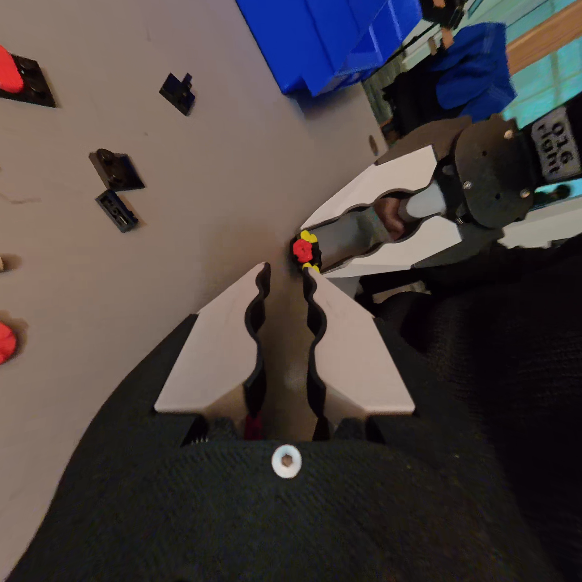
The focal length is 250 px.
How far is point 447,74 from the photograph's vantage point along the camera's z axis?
1754 mm

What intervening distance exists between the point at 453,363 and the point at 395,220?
0.439 feet

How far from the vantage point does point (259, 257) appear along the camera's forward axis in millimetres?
173

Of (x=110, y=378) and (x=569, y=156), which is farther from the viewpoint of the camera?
(x=569, y=156)

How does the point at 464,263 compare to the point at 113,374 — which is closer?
the point at 113,374

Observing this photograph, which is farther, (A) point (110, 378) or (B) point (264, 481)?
(A) point (110, 378)

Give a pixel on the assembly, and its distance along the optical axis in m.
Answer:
(303, 250), 0.168 m

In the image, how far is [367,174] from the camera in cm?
16.8

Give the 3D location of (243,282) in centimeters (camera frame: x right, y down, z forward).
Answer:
(-2.2, -0.4, 11.5)

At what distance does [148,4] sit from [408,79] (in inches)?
91.86

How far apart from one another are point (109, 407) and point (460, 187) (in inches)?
8.66

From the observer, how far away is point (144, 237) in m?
0.119

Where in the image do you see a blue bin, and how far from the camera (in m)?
(315,33), 0.190 m

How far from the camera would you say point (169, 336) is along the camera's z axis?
0.085 meters

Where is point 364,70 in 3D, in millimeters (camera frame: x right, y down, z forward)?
(81, -244, 276)

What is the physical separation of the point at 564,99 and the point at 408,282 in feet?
20.327

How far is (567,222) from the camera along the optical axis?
2.165 metres

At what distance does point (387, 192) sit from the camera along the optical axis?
17.0 cm

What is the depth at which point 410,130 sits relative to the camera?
1.896 metres
